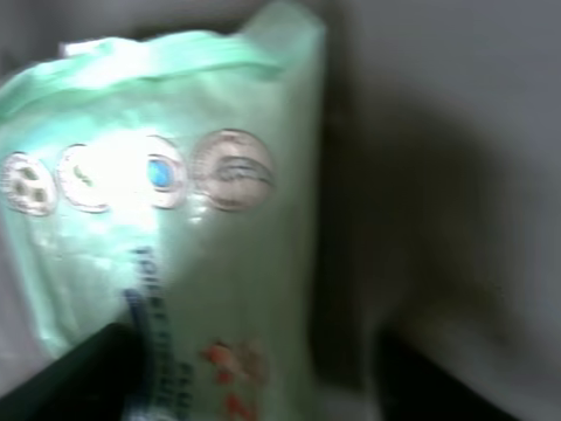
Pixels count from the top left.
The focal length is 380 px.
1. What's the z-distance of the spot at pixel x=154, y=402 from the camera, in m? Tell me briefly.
Around 0.084 meters.
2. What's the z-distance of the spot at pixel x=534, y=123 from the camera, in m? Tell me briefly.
Around 0.076 meters.
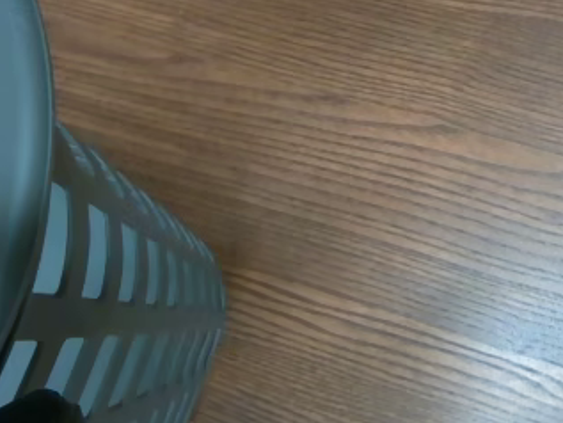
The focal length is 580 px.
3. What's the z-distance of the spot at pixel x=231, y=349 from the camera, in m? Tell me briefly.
Around 0.358 meters.
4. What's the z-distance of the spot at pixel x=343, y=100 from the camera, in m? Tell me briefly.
Around 0.375 meters.
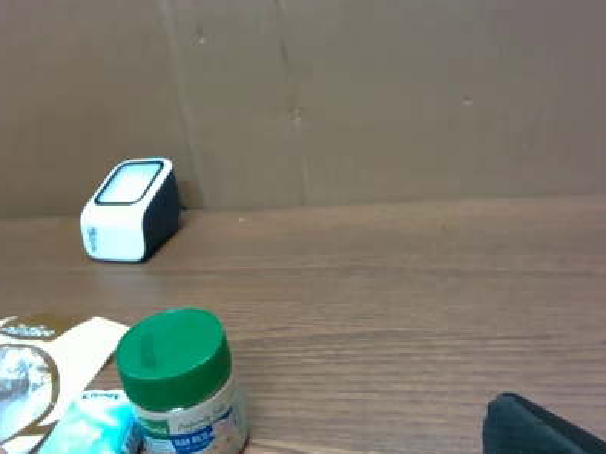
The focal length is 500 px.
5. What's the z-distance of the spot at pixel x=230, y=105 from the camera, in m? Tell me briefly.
Around 0.619 meters.
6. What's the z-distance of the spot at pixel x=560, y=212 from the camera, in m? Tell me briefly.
Around 0.552 meters.
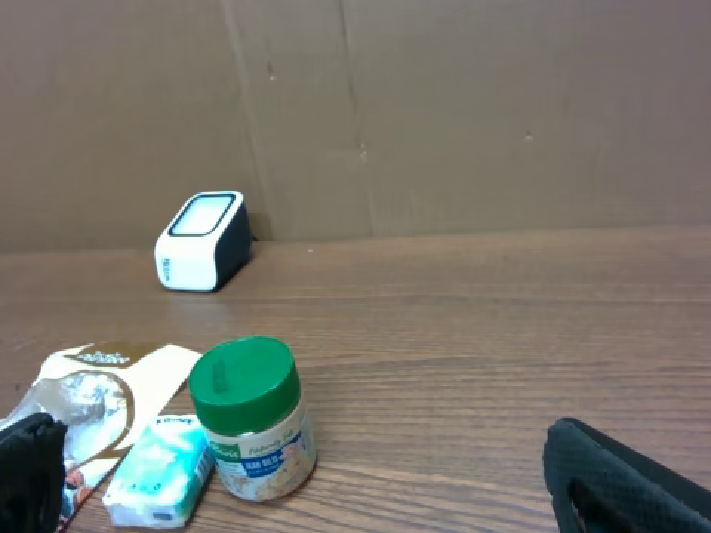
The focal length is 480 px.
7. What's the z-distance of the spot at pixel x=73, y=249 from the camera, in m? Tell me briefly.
Around 0.810 meters.
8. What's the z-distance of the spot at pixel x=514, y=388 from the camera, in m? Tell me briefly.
Around 0.364 meters.
